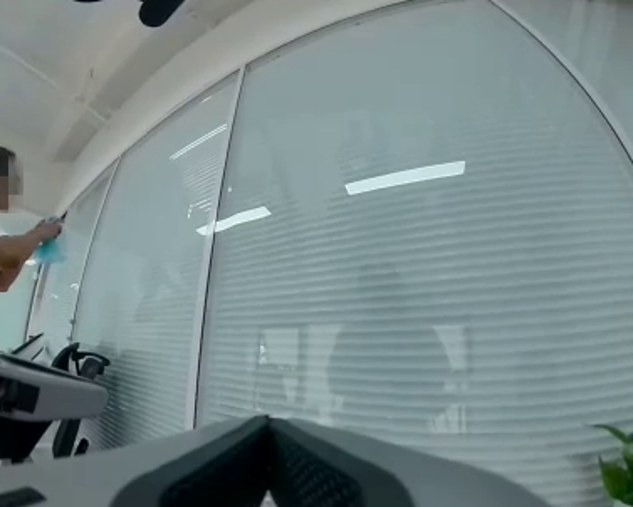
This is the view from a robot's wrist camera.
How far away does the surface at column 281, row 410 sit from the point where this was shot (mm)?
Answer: around 461 mm
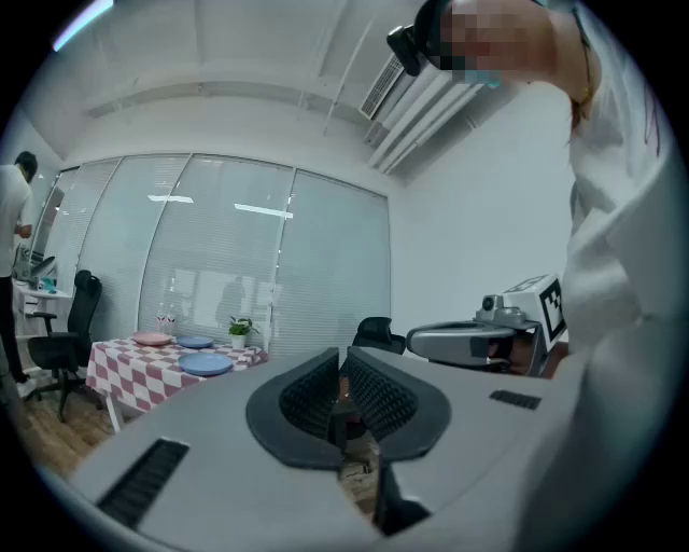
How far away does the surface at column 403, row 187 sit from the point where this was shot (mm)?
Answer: around 1895 mm
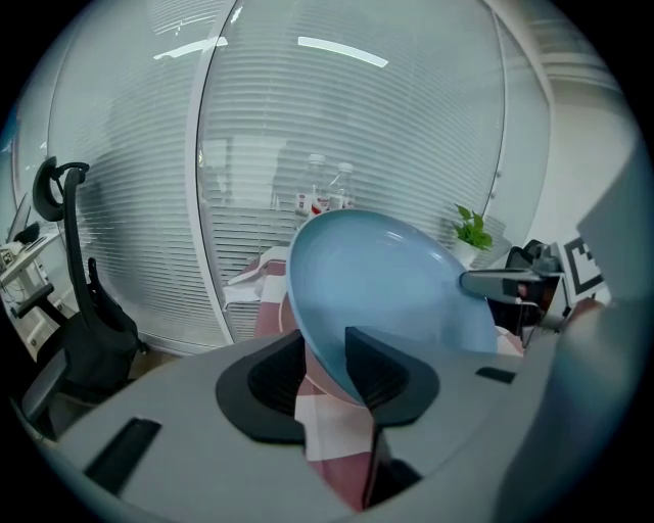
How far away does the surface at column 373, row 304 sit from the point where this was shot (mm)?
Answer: around 142 mm
